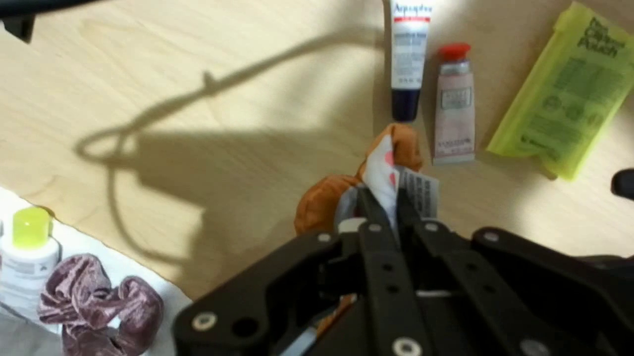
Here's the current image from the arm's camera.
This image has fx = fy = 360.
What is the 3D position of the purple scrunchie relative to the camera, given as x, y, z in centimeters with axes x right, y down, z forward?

[-18.8, 9.9, 28.9]

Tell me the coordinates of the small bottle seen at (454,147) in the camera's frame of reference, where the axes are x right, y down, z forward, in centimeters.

[9.1, -2.1, 24.5]

